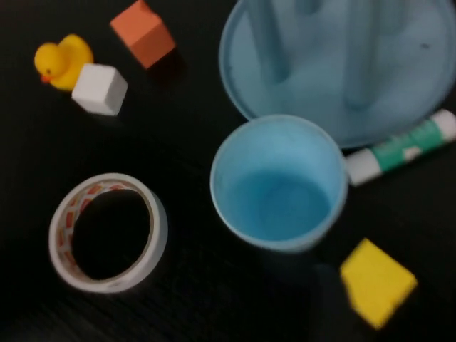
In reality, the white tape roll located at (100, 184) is 9.2 cm wide.
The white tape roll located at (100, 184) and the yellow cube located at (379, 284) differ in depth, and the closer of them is the yellow cube.
